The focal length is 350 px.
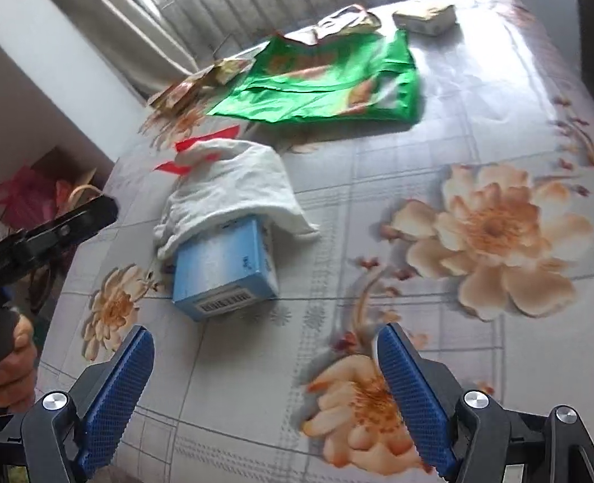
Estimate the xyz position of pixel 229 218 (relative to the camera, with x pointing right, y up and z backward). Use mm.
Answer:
(-45, 15, -227)

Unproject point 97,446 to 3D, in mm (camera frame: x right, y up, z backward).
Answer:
(-47, -51, -63)

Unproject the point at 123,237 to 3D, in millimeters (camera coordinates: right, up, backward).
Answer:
(-184, 5, -334)

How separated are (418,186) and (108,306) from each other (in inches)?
10.86

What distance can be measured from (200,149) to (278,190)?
0.083 metres

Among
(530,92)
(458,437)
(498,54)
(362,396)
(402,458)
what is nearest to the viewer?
(458,437)

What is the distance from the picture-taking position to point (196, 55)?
2.003 metres

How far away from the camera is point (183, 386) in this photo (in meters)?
0.197

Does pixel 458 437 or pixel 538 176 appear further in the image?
pixel 538 176

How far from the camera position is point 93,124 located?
0.959 metres

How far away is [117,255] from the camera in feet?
1.049

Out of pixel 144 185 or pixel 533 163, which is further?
pixel 144 185

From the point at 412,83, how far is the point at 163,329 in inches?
10.95

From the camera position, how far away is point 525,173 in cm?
17.6

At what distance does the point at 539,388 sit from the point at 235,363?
165 millimetres

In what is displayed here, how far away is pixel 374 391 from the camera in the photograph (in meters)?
0.151

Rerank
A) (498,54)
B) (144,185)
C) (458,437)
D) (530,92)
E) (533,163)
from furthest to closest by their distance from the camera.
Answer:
(144,185), (498,54), (530,92), (533,163), (458,437)

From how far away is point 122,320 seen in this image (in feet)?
0.846

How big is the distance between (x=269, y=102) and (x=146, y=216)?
17.4 cm

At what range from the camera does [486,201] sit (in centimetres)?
18.0

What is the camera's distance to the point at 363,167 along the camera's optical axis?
241 millimetres

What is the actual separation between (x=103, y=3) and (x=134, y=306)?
1.252 meters

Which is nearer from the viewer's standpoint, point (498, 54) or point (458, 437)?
point (458, 437)
